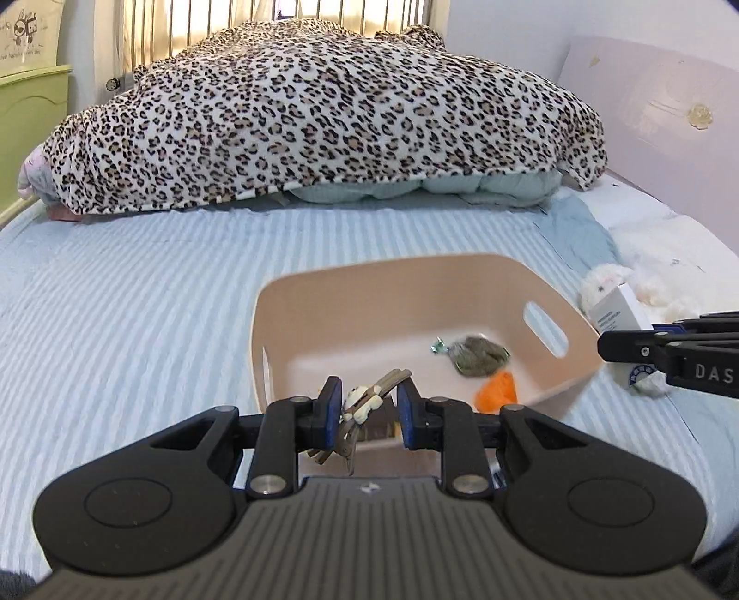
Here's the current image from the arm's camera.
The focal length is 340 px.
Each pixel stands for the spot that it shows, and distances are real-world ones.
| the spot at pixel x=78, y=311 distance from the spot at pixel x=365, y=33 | 185.1 cm. |
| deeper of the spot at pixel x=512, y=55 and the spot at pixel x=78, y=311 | The spot at pixel x=512, y=55. |
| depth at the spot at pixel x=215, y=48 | 96.6 cm. |
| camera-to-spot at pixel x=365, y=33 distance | 144.7 cm. |
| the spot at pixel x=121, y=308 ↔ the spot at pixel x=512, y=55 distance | 154.4 cm. |
